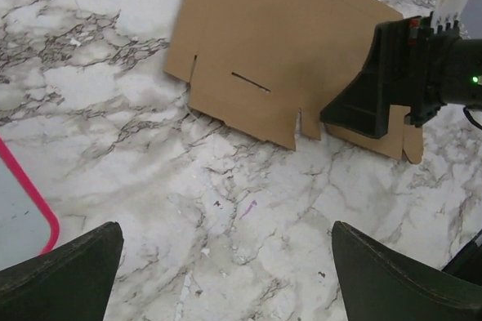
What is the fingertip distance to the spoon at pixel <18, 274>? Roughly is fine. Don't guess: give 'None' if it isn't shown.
None
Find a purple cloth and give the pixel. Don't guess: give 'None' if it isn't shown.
None
